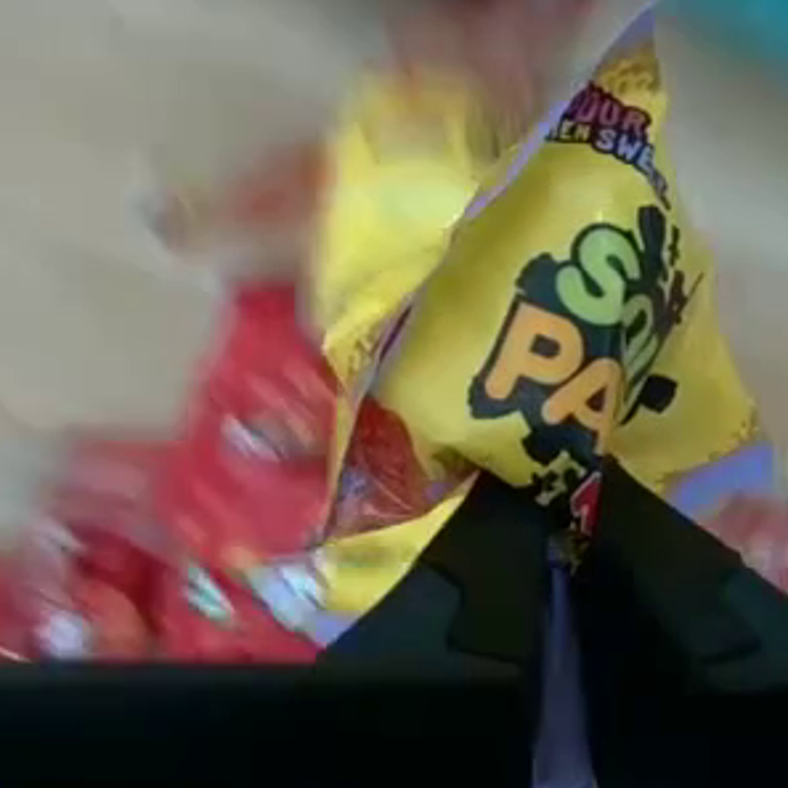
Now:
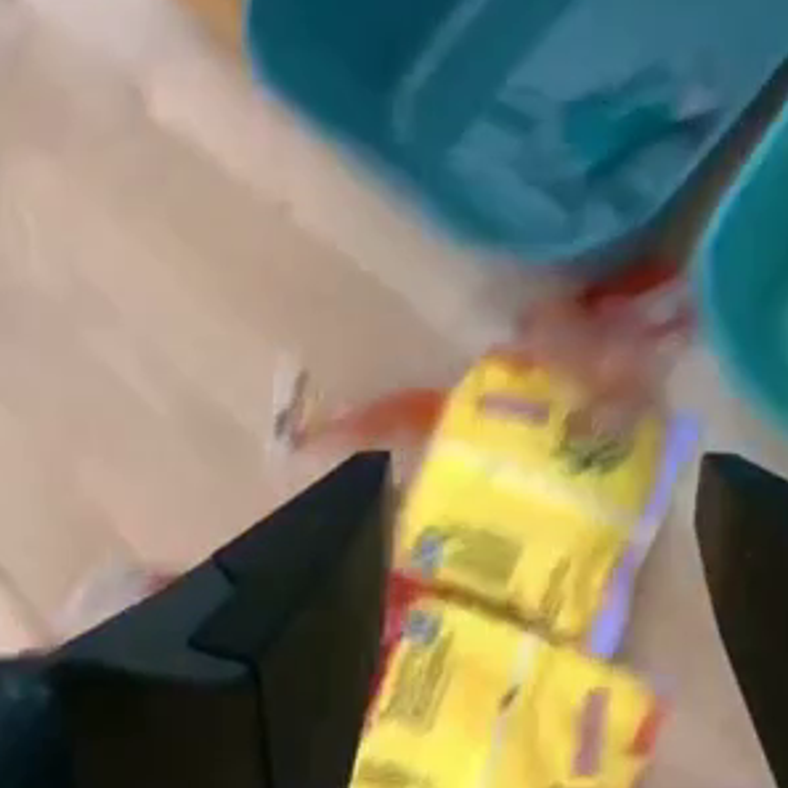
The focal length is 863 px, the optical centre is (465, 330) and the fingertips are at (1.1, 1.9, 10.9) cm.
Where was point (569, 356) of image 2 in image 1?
[451, 48]
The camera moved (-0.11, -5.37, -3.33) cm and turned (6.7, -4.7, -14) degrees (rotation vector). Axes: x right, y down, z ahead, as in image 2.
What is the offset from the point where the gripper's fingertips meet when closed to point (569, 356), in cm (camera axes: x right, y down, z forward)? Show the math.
In image 1: (451, 48)
Lens distortion: small
Corrected for the turn = (451, 48) rotated by (-6.7, 4.7, 14) degrees = (576, 167)
Parallax in y = 167 - 356 = -189 px
Pixels from centre = 167 - 330 = -163 px
Depth = (focal length * move down - pixels from centre * move ahead) / parallax = (863 * (-5.37) - (-163) * (-3.33)) / (-189) = (-4634.31 - 542.79) / (-189) = -5177.1 / (-189) = 27.4 cm
Right of the camera = (x - centre x) * depth / focal length = (569 - 465) * 27.4 / 863 = 3.3 cm
Down from the camera = (y - centre y) * depth / focal length = (356 - 330) * 27.4 / 863 = 0.8 cm
Offset = (right, down, depth) - fingertips = (3.3, 0.8, 27.4) - (1.1, 1.9, 10.9) = (2.2, -1.1, 16.5) cm
Between the fingers? no
